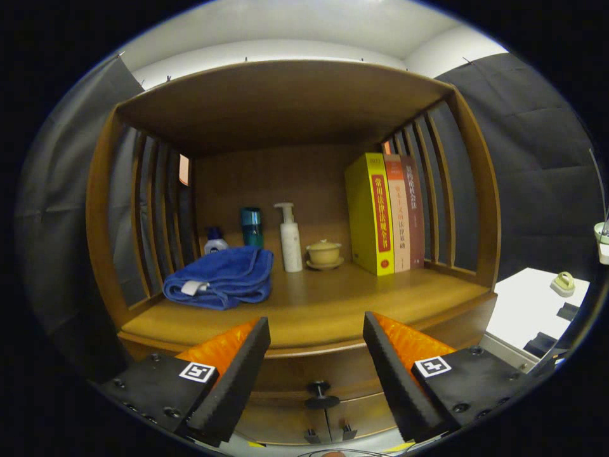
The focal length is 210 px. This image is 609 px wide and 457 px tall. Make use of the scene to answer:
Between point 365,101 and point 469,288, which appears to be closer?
point 469,288

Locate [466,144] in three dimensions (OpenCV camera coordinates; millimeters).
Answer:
(251, -157, 224)

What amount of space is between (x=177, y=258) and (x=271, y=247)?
0.24 meters

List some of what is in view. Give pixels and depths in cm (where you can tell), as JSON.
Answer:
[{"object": "white side table", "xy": [527, 304]}, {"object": "lidded bowl", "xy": [324, 254], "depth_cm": 46.3}, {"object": "tabletop", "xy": [333, 311], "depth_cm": 25.5}, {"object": "white pump bottle", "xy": [290, 238], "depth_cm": 49.8}, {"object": "folded blue towel", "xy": [222, 279], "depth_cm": 29.9}, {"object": "knob", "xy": [319, 393]}]

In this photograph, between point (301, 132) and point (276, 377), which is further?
point (301, 132)

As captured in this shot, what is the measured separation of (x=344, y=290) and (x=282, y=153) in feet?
1.42

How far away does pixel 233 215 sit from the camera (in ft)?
1.74

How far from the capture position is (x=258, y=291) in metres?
0.30

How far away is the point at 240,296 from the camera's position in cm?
29.2

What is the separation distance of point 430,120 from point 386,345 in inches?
17.80

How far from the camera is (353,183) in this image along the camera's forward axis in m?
0.48

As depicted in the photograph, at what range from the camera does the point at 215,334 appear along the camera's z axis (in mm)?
205

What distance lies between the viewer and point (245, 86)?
9.27 inches

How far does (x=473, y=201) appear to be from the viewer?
0.82m

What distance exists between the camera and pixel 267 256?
389mm

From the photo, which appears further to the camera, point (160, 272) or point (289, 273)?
point (289, 273)

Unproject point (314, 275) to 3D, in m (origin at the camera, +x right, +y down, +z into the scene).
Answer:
(0.022, 0.115, 0.439)

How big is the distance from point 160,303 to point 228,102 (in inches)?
16.42
